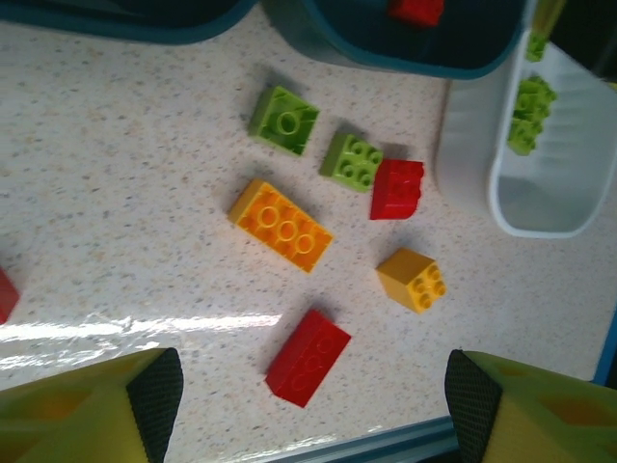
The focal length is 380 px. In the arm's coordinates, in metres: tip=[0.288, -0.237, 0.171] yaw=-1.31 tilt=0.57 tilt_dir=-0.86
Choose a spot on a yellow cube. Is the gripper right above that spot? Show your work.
Yellow cube: pixel (413, 281)
Where the gripper would land: (184, 234)
Gap right in the picture ≈ 0.151 m
Gap up in the picture ≈ -0.046 m
Picture right, in the arm's axes = (cos(yaw), sin(yaw)) = (cos(-1.31), sin(-1.31)) = (0.258, -0.966)
Picture up, in the arm's axes = (-sin(yaw), cos(yaw)) = (0.966, 0.258)
Move = gap right × picture right + gap up × picture up = 0.151 × (0.258, -0.966) + (-0.046) × (0.966, 0.258) = (-0.005, -0.158) m
New position = tip + move = (0.288, -0.237) + (-0.005, -0.158) = (0.283, -0.395) m
Length of the move = √((-0.005)² + (-0.158)²) = 0.158 m
Lined up (within 0.02 m)? 0.158 ≥ 0.02, so no
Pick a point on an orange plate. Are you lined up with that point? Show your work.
Orange plate: pixel (281, 224)
Where the gripper would land: (184, 234)
Gap right in the picture ≈ 0.053 m
Gap up in the picture ≈ 0.005 m
Picture right, in the arm's axes = (cos(yaw), sin(yaw)) = (cos(-1.31), sin(-1.31)) = (0.258, -0.966)
Picture up, in the arm's axes = (-sin(yaw), cos(yaw)) = (0.966, 0.258)
Move = gap right × picture right + gap up × picture up = 0.053 × (0.258, -0.966) + 0.005 × (0.966, 0.258) = (0.019, -0.050) m
New position = tip + move = (0.288, -0.237) + (0.019, -0.050) = (0.307, -0.287) m
Length of the move = √(0.019² + (-0.050)²) = 0.053 m
Lined up (within 0.02 m)? 0.053 ≥ 0.02, so no
